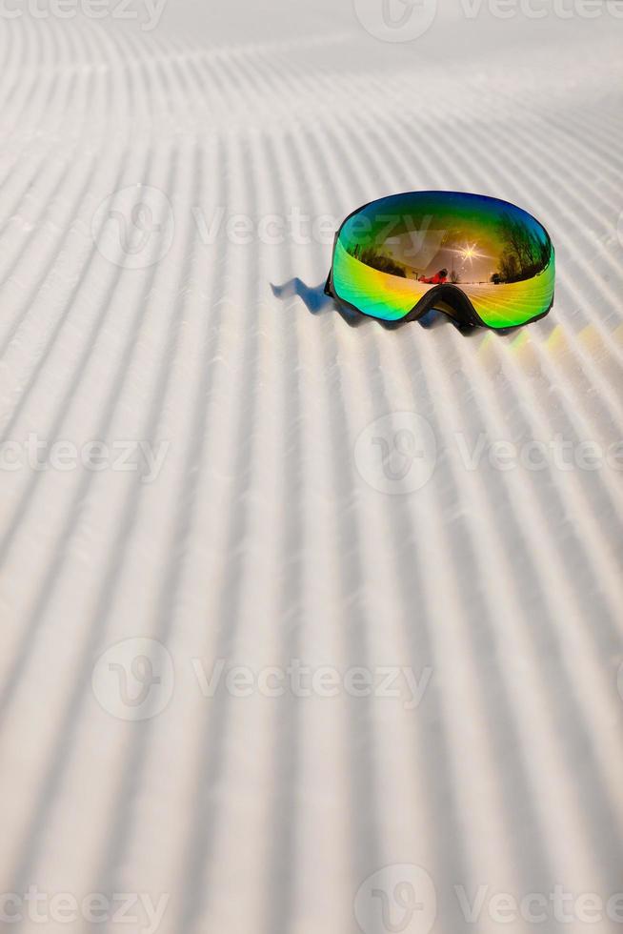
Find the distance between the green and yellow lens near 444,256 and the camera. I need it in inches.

32.7 in.

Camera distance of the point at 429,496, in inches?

26.9 in.

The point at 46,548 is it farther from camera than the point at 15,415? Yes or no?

No.

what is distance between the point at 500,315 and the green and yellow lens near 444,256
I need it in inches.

2.4 in.

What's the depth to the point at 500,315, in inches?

32.4 in.

